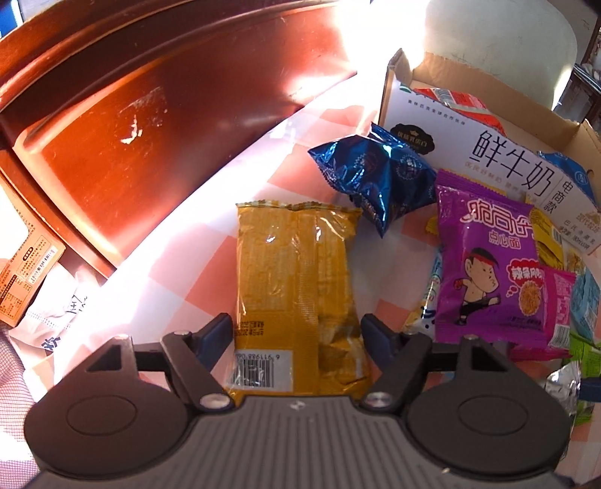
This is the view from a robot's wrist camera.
(1) Along the viewing direction, how far away is the spot at pixel x=513, y=171?
Solution: 18.2 centimetres.
(2) what depth is the spot at pixel x=280, y=389 at
Solution: 10.8 centimetres.
(3) What is the depth value of the spot at pixel x=460, y=192?
Solution: 15.6 centimetres.
(4) Calculate the distance from the spot at pixel x=280, y=389 to the spot at pixel x=460, y=192.
Solution: 15.6 centimetres.
(5) quick check: the spot at pixel x=313, y=403 or the spot at pixel x=486, y=295 closer to cam?
Solution: The spot at pixel x=313, y=403.
(6) Ranking the spot at pixel x=462, y=350 and the spot at pixel x=332, y=277 by distance from the camera, which comes out farther?
Solution: The spot at pixel x=332, y=277.
(7) Could you work out the distance between the spot at pixel x=486, y=295 and the spot at pixel x=462, y=350?
Solution: 7.4 centimetres.
(8) how far between the spot at pixel x=513, y=171 and the spot at pixel x=313, y=403
Solution: 24.7 centimetres.
